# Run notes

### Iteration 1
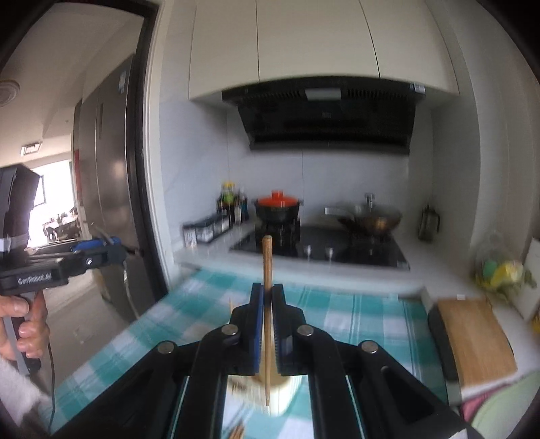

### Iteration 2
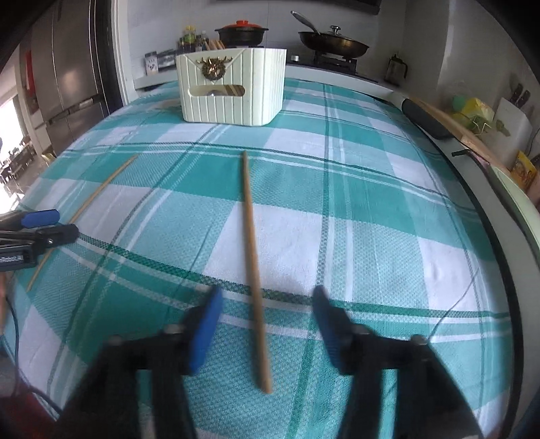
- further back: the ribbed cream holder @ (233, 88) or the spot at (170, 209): The ribbed cream holder @ (233, 88)
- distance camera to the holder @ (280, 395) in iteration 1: 9.9 inches
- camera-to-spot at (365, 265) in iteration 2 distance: 5.7 inches
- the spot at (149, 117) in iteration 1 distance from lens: 24.9 inches
